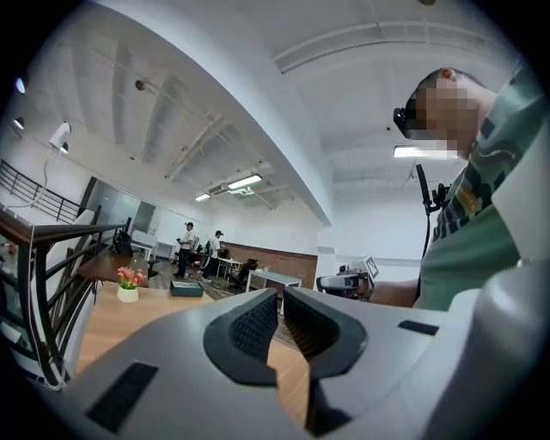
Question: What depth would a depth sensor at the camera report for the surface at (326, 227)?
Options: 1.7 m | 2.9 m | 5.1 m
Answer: 2.9 m

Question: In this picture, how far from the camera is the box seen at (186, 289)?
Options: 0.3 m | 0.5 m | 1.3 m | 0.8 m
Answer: 0.8 m

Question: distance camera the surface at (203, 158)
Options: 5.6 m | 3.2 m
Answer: 3.2 m

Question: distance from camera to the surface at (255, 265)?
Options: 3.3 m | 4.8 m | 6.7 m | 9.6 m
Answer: 3.3 m

